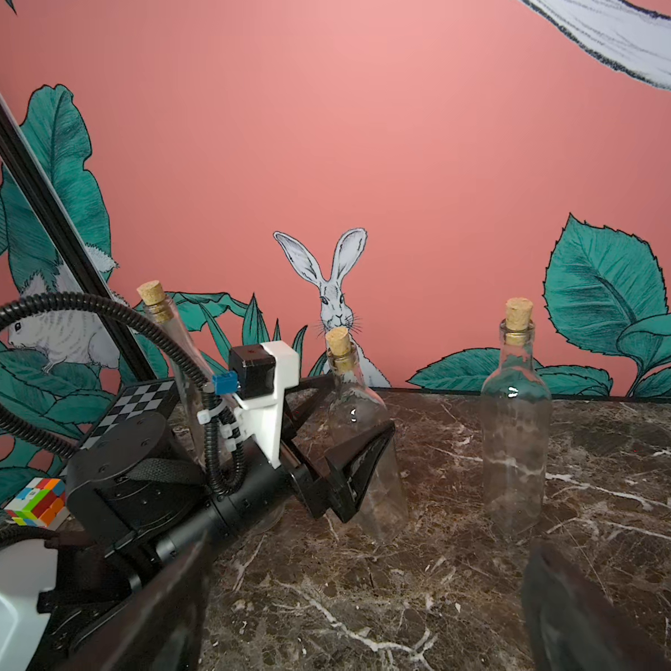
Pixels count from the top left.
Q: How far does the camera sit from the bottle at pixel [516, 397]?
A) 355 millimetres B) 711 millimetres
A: A
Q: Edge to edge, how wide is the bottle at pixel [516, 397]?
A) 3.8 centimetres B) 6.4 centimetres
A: B
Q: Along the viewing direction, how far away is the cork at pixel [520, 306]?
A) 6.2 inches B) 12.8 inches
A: B
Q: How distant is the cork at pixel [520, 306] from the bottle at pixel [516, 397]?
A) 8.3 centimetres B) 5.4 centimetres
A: A
